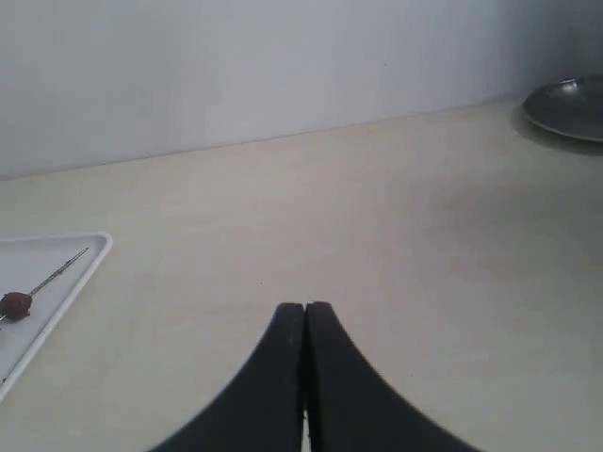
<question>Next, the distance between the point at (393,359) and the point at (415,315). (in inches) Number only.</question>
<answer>1.7</answer>
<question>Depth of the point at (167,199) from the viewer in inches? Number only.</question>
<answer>22.7</answer>
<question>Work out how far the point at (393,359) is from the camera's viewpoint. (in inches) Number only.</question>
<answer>12.7</answer>
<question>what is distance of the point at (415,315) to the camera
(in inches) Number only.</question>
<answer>13.9</answer>
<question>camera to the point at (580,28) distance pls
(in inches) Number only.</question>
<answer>23.5</answer>
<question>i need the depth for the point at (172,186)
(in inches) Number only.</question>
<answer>23.8</answer>
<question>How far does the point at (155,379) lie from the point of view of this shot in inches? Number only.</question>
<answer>13.5</answer>
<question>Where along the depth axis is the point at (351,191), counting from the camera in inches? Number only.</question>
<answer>20.4</answer>
